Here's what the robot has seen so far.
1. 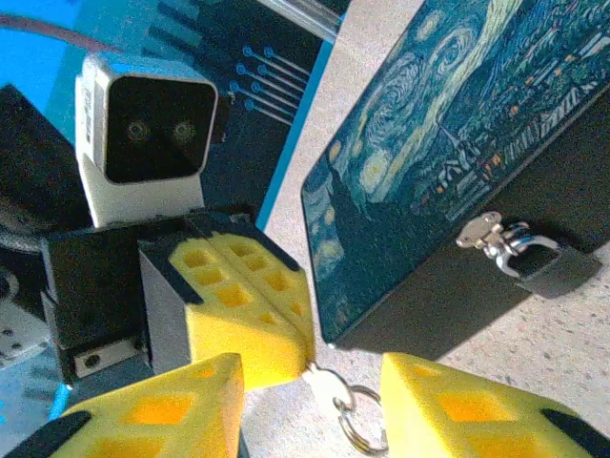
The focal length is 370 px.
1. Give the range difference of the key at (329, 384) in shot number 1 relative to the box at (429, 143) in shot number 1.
Roughly -9.5 centimeters.
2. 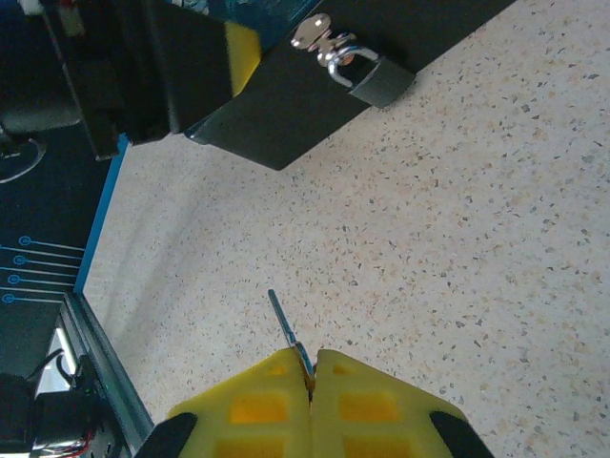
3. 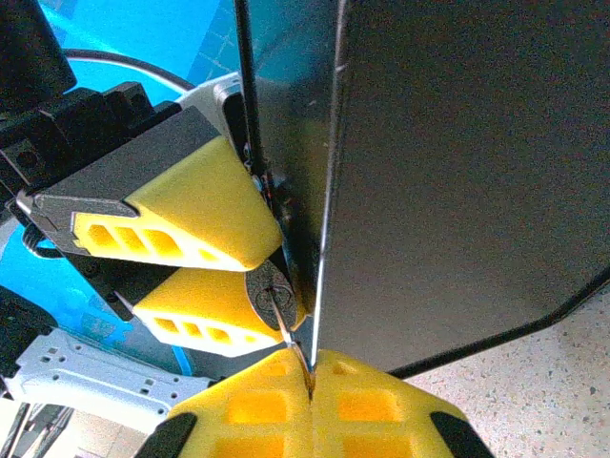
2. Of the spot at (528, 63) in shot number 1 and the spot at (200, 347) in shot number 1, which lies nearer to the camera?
It's the spot at (200, 347) in shot number 1.
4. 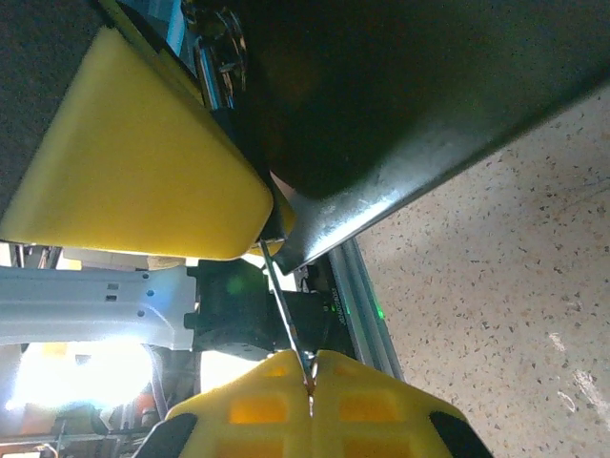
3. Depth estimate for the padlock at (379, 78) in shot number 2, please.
I'd say 21.4 centimeters.
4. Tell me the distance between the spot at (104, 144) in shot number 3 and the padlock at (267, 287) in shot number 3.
Best guess: 8.2 centimeters.
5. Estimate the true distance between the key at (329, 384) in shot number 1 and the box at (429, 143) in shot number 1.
That's roughly 14.8 centimeters.
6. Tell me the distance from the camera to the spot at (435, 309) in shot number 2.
19.8 centimeters.
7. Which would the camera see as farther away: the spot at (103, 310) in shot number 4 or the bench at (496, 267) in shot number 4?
The spot at (103, 310) in shot number 4, it's more distant.
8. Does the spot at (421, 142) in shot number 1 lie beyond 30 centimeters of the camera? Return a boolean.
False
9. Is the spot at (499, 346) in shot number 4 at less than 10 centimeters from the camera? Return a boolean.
False
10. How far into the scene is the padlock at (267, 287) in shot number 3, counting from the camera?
Estimated at 10.7 centimeters.
